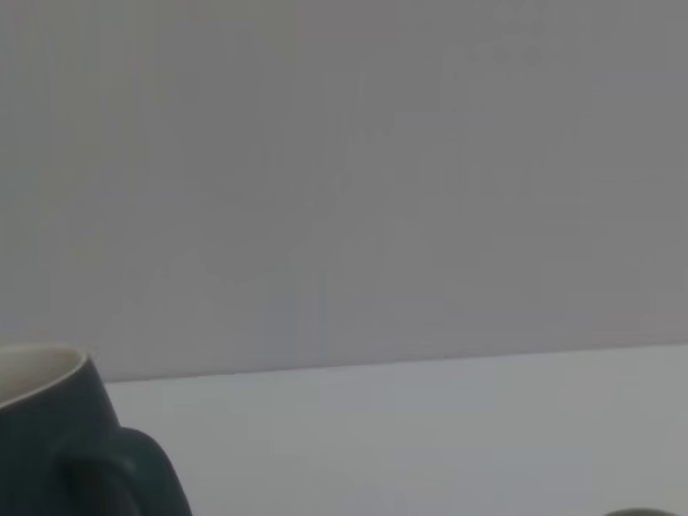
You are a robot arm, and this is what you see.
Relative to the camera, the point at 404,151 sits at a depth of 50.0 centimeters.
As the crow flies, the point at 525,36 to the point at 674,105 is 8.4 centimeters.
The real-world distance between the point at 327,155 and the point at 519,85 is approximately 11.0 centimeters.
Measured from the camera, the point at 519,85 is 47.7 centimeters away.
